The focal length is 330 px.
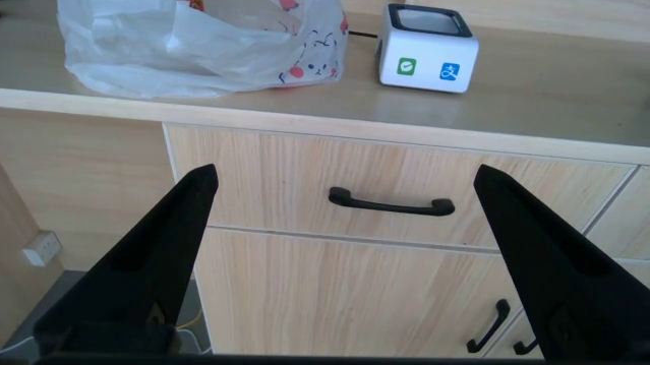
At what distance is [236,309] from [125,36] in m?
0.38

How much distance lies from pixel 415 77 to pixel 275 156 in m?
0.17

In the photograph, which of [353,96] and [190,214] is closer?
[190,214]

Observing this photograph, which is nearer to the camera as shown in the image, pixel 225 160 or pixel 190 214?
pixel 190 214

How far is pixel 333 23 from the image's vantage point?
0.33 meters

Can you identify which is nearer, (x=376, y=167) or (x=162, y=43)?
(x=162, y=43)

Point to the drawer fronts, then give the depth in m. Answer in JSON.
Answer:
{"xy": [284, 173], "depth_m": 0.335}

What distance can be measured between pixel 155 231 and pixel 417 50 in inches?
12.56

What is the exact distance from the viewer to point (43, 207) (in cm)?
98.0

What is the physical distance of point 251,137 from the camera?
1.018 feet

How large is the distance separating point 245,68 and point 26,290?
118.9cm

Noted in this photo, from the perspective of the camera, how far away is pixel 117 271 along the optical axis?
0.07 metres

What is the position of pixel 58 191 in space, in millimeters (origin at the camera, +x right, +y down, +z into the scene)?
(-765, 26, 938)

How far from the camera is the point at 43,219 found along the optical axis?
1.01 m

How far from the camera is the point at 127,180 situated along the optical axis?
90.3 cm

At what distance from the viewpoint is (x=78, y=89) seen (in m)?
0.30

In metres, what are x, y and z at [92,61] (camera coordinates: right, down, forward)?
(-0.200, -0.104, 0.283)

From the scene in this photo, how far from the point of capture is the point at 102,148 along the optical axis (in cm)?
84.1
